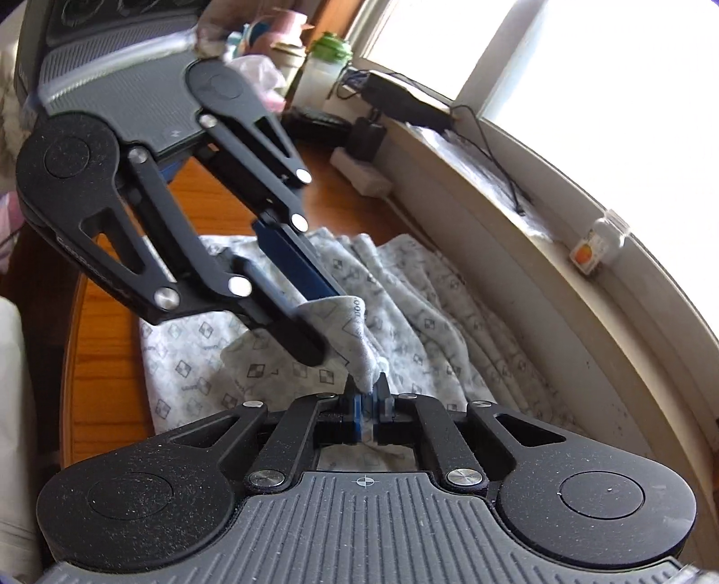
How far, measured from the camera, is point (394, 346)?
282 millimetres

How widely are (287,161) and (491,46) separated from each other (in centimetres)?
55.7

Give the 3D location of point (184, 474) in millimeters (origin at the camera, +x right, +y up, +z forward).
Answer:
(-36, -34, 52)

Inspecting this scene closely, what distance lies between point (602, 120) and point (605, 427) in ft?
1.357

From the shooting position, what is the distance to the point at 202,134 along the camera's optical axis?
124mm

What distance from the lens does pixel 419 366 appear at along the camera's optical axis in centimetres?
28.1

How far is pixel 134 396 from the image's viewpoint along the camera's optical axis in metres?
0.159

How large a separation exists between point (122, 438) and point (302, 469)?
151 millimetres

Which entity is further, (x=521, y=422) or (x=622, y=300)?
(x=622, y=300)

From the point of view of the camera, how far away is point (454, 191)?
39.6cm

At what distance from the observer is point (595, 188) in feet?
1.245

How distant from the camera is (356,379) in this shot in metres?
0.129

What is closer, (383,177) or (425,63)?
(383,177)

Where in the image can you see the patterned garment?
[417, 292]

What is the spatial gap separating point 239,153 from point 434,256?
0.922 ft

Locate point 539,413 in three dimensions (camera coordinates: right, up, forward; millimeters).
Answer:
(168, -113, 289)

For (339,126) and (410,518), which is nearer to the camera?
(410,518)

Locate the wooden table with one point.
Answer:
(104,341)

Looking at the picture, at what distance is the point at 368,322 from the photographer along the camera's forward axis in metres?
0.287
